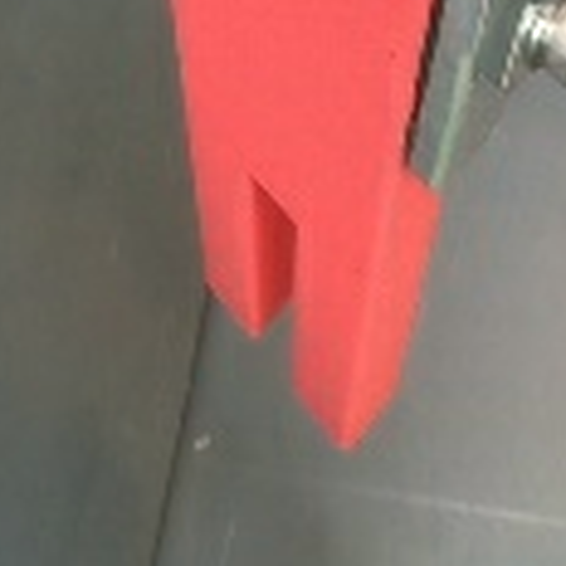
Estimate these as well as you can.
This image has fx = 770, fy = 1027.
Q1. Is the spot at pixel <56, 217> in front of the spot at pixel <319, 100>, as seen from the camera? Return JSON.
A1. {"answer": false}

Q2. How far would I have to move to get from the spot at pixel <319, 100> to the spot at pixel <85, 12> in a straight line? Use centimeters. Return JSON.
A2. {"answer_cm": 21.7}

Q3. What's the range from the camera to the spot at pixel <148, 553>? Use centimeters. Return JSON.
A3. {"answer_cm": 30.7}

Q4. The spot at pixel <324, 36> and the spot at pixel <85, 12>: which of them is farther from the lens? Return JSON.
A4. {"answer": "spot at pixel <85, 12>"}

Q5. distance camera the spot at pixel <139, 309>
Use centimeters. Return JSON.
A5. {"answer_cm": 32.3}

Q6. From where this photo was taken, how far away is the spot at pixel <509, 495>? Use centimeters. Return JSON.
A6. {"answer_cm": 32.0}

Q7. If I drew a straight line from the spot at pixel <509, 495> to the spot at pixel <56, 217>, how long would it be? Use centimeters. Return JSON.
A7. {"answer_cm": 20.0}

